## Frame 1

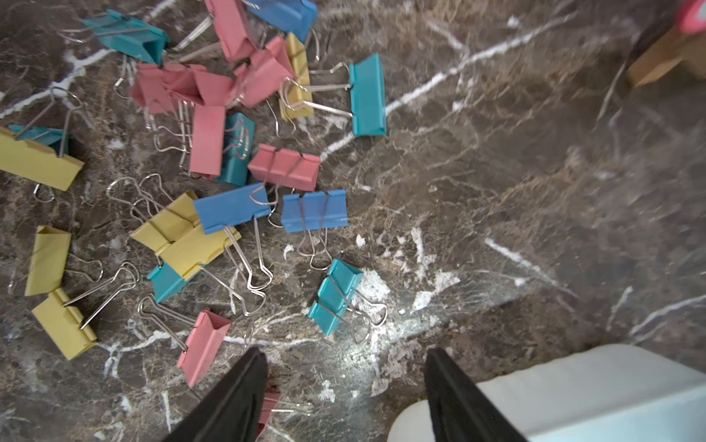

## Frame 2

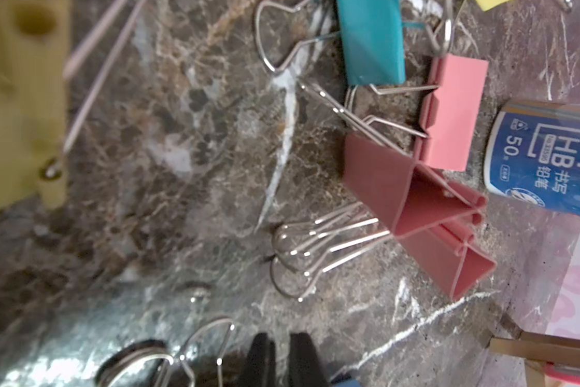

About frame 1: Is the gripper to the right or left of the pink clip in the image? Right
